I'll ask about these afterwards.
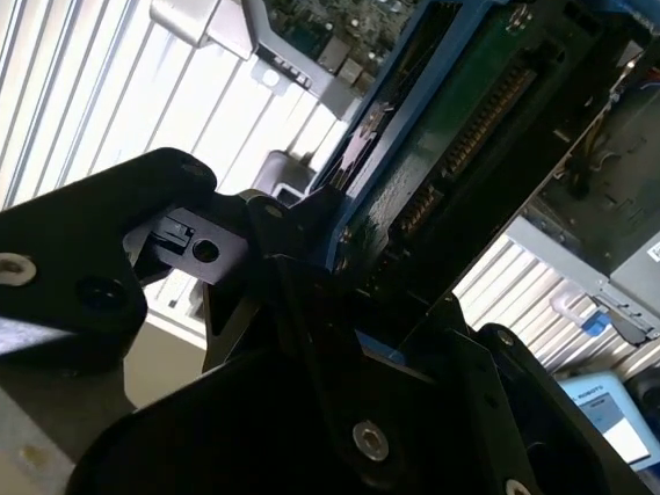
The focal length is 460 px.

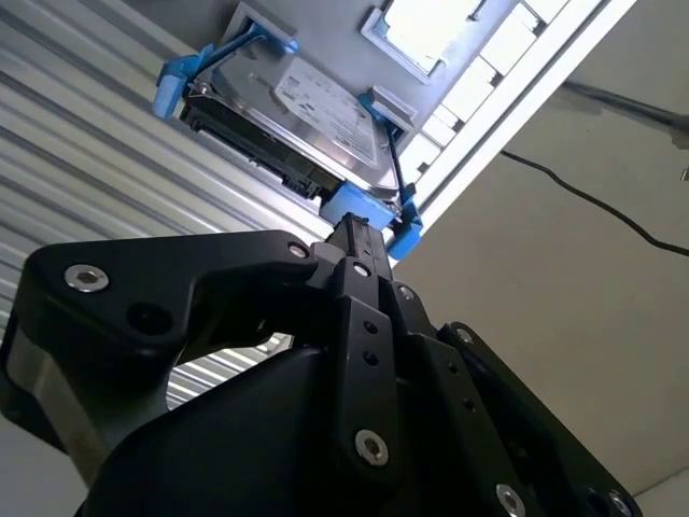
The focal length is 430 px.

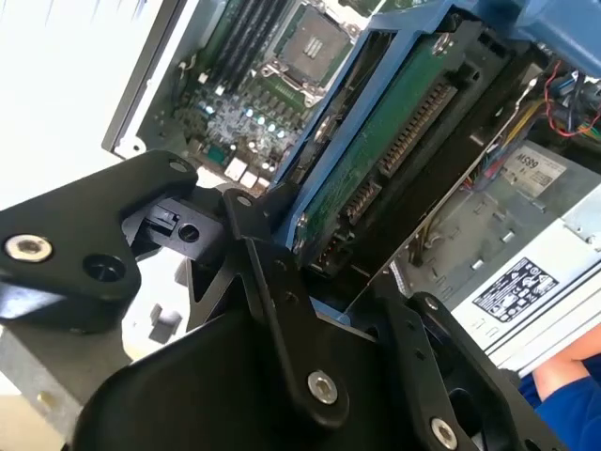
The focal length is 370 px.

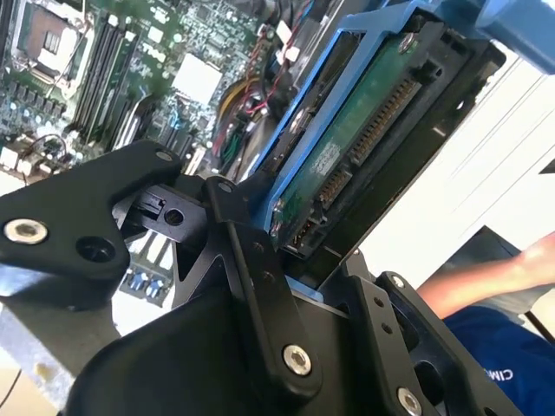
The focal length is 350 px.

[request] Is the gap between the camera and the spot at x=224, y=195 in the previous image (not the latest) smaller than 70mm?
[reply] no
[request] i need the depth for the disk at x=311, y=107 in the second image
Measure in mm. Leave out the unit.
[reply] 212
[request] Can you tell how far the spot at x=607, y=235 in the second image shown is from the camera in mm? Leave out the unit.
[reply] 1417
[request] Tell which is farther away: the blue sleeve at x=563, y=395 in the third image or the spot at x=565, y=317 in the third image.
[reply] blue sleeve at x=563, y=395 in the third image
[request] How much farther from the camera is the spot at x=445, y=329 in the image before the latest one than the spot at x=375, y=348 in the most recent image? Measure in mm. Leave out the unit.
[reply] 30
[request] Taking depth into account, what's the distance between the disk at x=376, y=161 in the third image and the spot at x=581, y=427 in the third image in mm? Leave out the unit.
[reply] 848
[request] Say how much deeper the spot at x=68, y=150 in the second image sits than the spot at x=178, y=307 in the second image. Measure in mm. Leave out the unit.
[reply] 264
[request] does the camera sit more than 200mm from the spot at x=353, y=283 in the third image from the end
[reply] no
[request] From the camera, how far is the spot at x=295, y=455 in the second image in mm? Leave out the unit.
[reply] 67
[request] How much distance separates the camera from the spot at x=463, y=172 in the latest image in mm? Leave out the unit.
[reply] 483
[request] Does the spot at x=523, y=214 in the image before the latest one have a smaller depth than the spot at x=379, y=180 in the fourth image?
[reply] no
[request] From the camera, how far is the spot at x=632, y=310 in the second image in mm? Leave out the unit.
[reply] 1605
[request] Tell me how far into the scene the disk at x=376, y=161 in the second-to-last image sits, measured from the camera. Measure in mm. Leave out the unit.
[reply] 106
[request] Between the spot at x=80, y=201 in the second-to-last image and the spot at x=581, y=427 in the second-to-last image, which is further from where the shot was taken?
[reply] spot at x=581, y=427 in the second-to-last image
